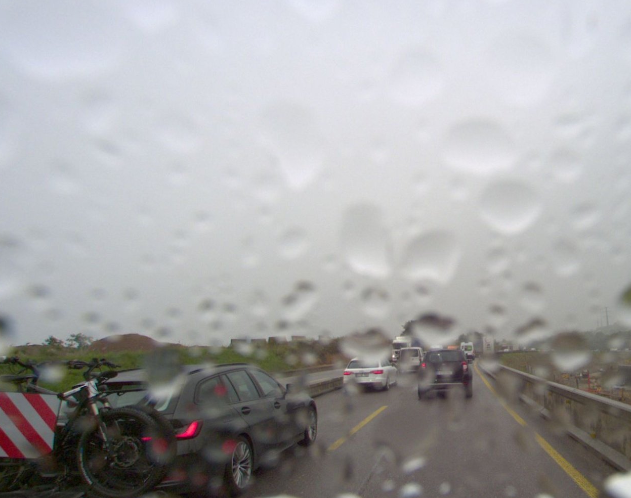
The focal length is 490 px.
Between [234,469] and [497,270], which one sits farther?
[497,270]

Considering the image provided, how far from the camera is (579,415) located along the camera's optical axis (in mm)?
6637

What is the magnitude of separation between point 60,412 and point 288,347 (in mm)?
61613

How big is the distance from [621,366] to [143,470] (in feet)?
19.9

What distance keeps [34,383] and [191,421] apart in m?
1.18

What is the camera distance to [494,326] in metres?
49.2

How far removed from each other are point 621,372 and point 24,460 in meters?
6.66

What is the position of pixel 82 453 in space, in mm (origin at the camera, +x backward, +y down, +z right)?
(-4282, 1640, -1809)

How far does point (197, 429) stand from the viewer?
4695 mm

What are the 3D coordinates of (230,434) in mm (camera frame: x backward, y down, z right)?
(-4859, 1764, -796)

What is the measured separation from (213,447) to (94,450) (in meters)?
0.94

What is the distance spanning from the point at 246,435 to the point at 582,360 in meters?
5.93

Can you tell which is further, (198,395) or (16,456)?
(198,395)

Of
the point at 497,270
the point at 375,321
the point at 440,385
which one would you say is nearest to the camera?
the point at 440,385

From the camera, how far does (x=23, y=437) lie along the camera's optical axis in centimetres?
402

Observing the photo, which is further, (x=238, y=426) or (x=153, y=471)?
(x=238, y=426)

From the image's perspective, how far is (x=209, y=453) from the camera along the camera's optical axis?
15.8 ft

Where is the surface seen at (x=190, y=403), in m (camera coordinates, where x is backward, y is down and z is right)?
(-4.68, 1.39, -1.09)

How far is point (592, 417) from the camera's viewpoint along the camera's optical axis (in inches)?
239

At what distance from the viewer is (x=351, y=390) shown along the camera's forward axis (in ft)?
60.9

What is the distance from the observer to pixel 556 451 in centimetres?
607

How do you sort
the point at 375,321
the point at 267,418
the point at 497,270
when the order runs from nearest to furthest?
the point at 267,418 < the point at 375,321 < the point at 497,270

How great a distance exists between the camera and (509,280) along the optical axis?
161 ft
